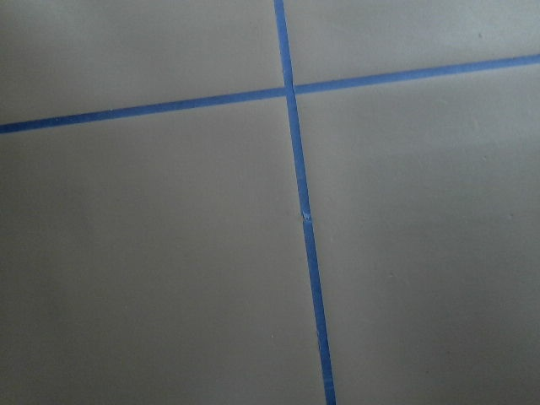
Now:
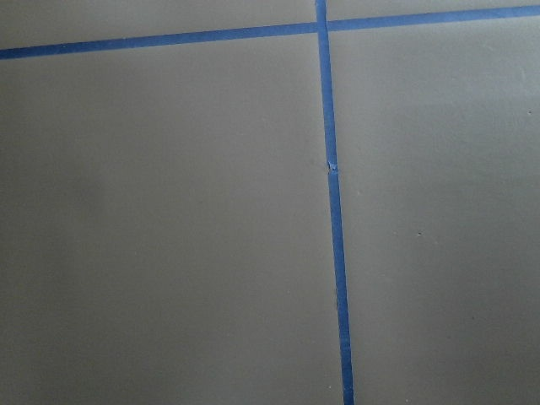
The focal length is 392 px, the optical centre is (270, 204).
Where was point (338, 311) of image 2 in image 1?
[320, 353]
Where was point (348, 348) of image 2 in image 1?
[331, 387]
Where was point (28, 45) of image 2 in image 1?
[24, 120]
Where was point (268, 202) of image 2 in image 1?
[249, 252]
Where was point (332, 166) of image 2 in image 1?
[306, 216]
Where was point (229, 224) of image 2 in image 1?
[214, 275]
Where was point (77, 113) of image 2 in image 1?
[70, 179]
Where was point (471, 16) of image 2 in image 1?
[424, 74]
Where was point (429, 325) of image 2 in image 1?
[406, 361]
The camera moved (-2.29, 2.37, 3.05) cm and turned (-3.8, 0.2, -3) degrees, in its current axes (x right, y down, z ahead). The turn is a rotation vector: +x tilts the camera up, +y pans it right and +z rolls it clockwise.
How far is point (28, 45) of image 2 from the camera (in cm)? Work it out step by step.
Same point in image 1: (24, 120)
Lens distortion: small
Corrected for the turn = (24, 120) rotated by (3.8, -0.2, 3) degrees = (23, 79)
Parallax in y = 79 − 45 = 34 px
Pixels from centre = 79 − 204 = -125 px
Depth = (focal length × move down − pixels from centre × move ahead) ÷ parallax = (392 × 2.37 − (-125) × 3.05) ÷ 34 = (929.04 − (-381.25)) ÷ 34 = 1310.29 ÷ 34 = 38.5 cm
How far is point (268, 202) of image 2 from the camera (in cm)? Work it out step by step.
Same point in image 1: (249, 252)
Lens distortion: small
Corrected for the turn = (249, 252) rotated by (3.8, -0.2, 3) degrees = (246, 225)
Parallax in y = 225 − 202 = 23 px
Pixels from centre = 225 − 204 = 21 px
Depth = (focal length × move down − pixels from centre × move ahead) ÷ parallax = (392 × 2.37 − 21 × 3.05) ÷ 23 = (929.04 − 64.05) ÷ 23 = 864.99 ÷ 23 = 37.6 cm
